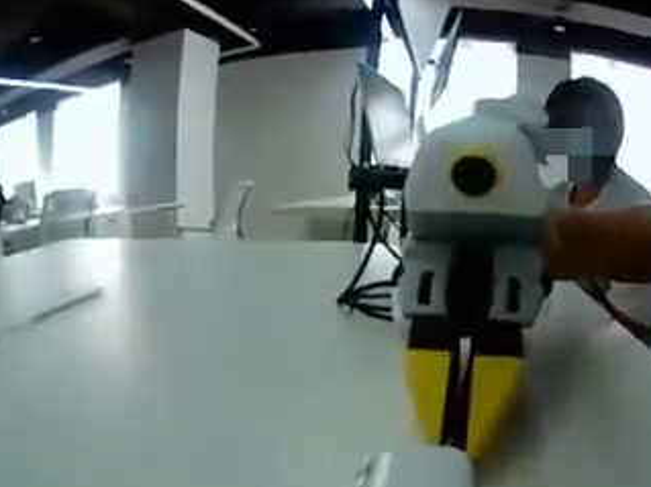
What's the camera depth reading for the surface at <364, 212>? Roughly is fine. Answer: 104 cm
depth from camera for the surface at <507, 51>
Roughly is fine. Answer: 450 cm
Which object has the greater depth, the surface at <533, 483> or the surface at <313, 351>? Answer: The surface at <313, 351>
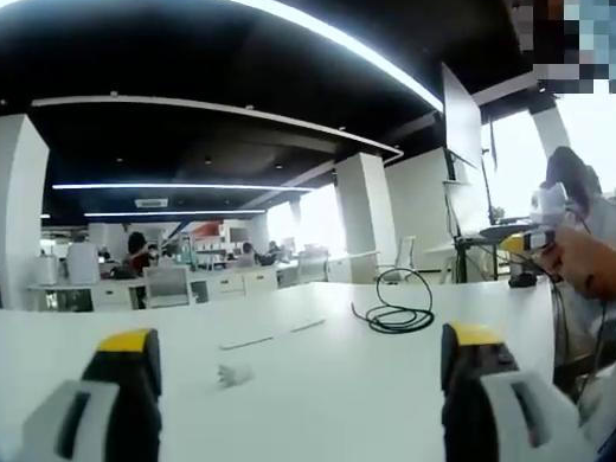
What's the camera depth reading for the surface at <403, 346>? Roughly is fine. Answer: 41 cm
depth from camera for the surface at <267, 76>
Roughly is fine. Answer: 245 cm
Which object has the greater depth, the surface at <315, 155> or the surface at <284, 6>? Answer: The surface at <315, 155>
